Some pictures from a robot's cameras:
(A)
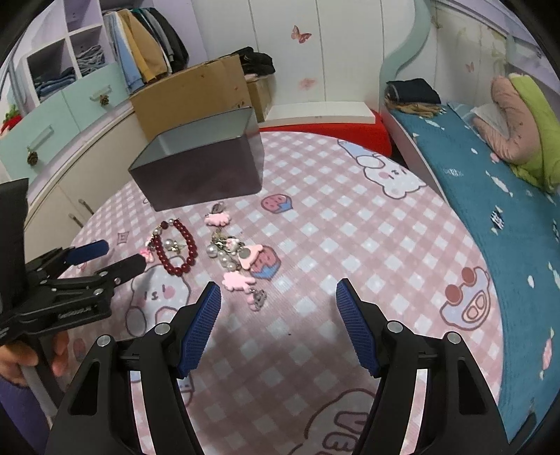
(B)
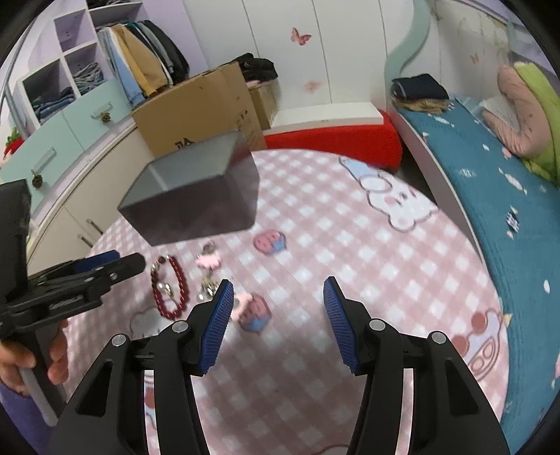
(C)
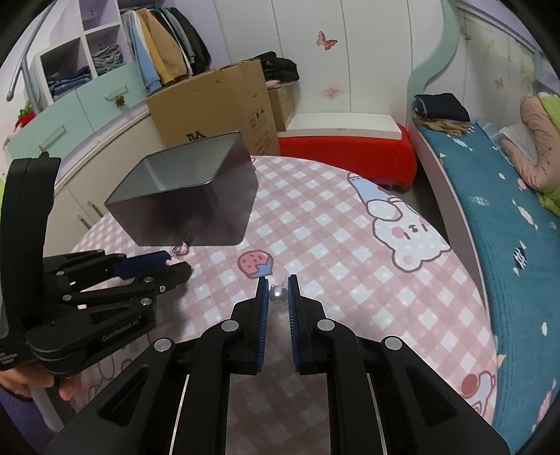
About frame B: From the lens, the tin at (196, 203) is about 187 mm away.
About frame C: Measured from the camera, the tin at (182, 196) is 154 mm away.
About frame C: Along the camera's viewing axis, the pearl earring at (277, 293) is 124 mm out.
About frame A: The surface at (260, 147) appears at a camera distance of 256 mm.
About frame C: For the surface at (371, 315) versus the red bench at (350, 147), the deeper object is the red bench at (350, 147).
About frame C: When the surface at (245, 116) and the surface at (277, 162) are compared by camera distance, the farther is the surface at (245, 116).
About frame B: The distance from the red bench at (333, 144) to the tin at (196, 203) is 1105 mm.
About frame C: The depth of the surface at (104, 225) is 279 mm.
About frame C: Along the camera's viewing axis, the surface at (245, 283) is 165 mm out.
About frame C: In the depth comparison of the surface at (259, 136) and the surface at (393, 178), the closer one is the surface at (259, 136).
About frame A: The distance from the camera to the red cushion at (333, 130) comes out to 1083 mm.
